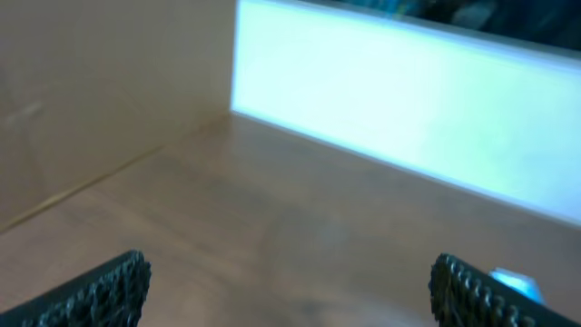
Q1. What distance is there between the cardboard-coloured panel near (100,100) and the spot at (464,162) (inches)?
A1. The distance is about 35.4 inches.

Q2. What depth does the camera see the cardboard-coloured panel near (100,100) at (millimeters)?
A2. That's 568 millimeters.

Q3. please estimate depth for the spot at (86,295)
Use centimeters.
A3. Depth: 6.8 centimeters.

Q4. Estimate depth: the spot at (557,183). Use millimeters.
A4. Depth: 762 millimeters.

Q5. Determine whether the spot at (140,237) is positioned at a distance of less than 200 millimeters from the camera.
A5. nope

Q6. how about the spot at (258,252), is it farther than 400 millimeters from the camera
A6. yep

